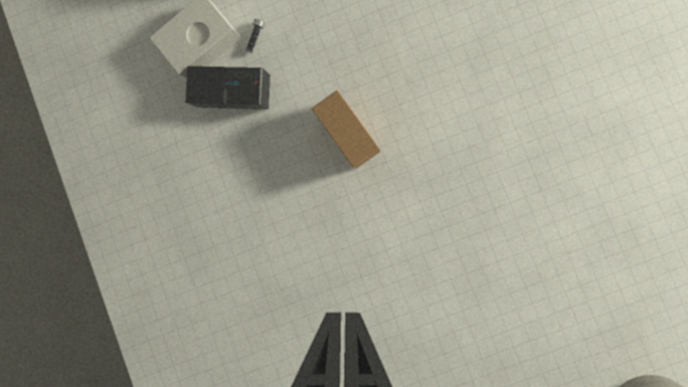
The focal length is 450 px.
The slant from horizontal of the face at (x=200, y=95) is 0°.
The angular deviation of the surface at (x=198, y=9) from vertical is 90°.
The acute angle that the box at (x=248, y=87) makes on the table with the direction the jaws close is 1°.
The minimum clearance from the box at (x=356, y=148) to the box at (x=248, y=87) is 52 mm.
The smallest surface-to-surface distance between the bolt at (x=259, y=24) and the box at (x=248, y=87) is 20 mm.
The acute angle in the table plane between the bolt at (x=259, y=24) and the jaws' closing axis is 71°.
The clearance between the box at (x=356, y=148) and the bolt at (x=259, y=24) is 94 mm.
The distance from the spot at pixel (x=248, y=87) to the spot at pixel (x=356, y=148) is 122 mm.
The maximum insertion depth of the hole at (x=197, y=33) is 5 mm.
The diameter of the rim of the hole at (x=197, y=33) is 24 mm.
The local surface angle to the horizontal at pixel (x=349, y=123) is 0°.
